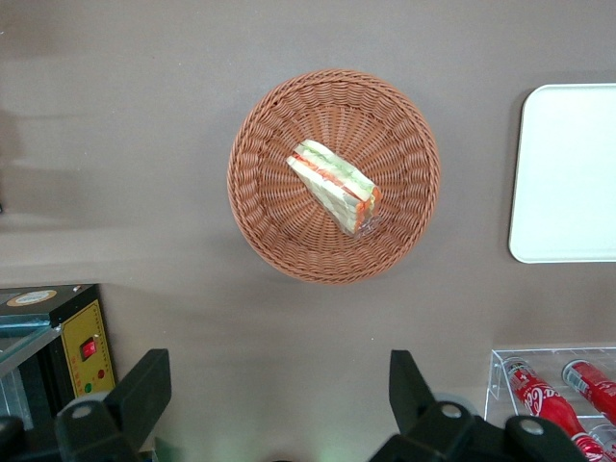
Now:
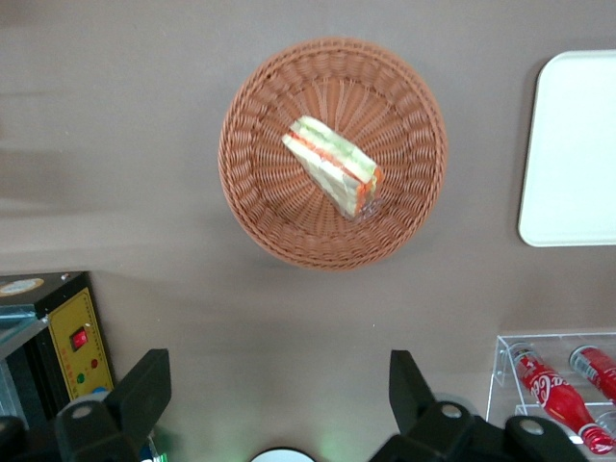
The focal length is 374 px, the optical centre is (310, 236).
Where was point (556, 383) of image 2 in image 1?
[548, 395]
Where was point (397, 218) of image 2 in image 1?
[394, 235]
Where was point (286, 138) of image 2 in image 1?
[290, 159]
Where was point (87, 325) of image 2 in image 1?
[95, 336]
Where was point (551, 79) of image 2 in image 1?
[536, 108]
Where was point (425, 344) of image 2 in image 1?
[422, 357]
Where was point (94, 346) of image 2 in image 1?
[102, 356]
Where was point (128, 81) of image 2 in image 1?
[144, 106]
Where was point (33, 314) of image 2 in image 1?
[47, 322]
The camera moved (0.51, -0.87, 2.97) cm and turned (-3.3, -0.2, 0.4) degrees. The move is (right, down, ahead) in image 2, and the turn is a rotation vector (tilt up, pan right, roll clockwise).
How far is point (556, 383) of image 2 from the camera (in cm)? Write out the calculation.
Match in image 1: (548, 395)
Lens distortion: small
Corrected for the turn = (548, 395) rotated by (3.3, 0.2, -0.4) degrees = (546, 369)
Disparity in y = 369 - 383 = -14 px
Pixels from centre = 369 - 236 = 133 px
Depth = (focal length * move down - pixels from centre * move ahead) / disparity = (374 * (-0.87) - 133 * 2.97) / (-14) = (-325.38 - 395.01) / (-14) = -720.39 / (-14) = 51.5 cm
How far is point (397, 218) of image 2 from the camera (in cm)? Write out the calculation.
Match in image 1: (394, 235)
Lens distortion: small
Corrected for the turn = (394, 235) rotated by (3.3, 0.2, -0.4) degrees = (395, 213)
Disparity in y = 213 - 218 = -5 px, too small to triangulate
Depth by eye ≈ 52.5 cm
